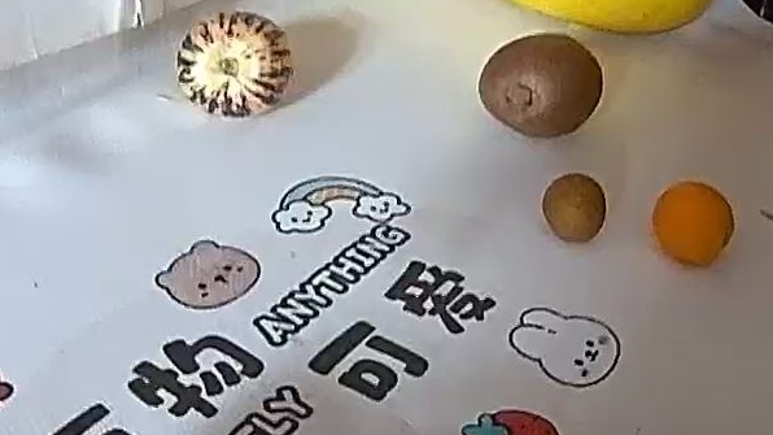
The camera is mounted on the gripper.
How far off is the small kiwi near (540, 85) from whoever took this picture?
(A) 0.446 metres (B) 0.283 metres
A

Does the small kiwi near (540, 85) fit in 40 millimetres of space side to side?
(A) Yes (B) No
B

